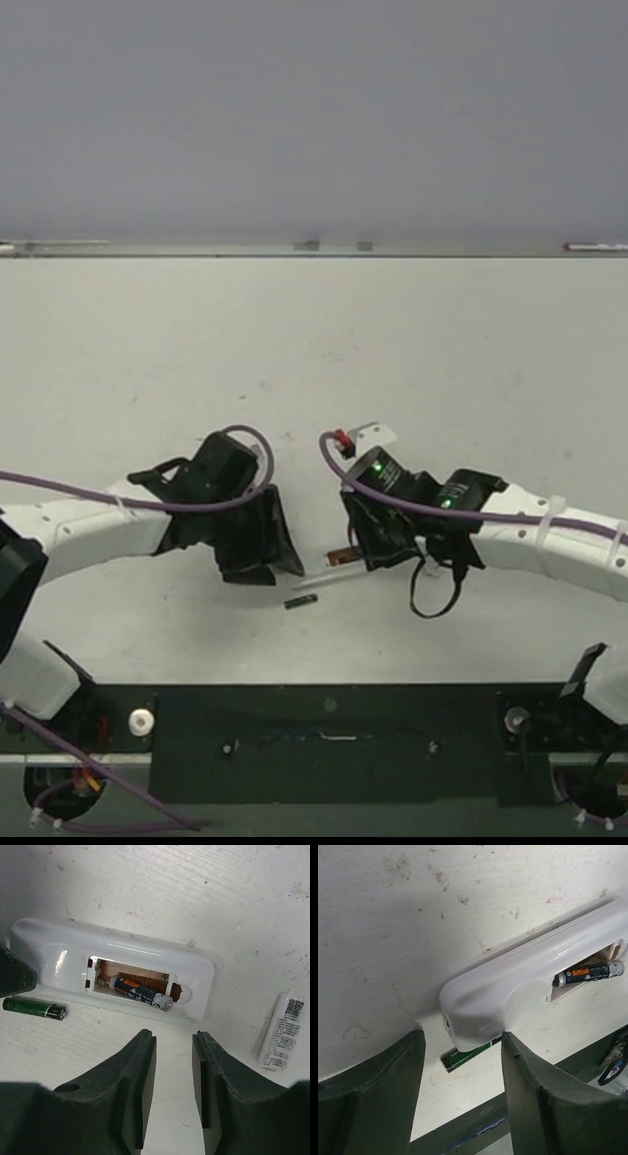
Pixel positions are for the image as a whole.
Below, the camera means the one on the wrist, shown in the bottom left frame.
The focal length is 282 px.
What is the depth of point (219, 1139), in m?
0.071
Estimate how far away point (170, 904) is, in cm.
18.0
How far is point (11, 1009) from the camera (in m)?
0.200
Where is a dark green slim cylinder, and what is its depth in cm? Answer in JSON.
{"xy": [35, 1007], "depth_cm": 20.0}
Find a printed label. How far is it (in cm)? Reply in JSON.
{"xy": [284, 1031], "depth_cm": 19.8}
